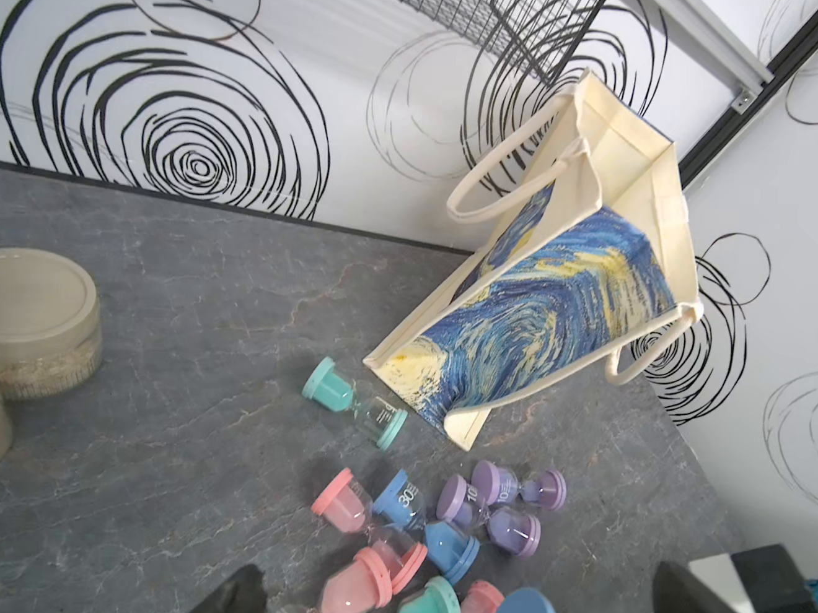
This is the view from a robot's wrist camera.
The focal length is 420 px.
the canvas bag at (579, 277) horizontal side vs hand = right
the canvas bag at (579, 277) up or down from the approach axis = down
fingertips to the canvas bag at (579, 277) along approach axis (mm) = 303
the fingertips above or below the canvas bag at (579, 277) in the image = below
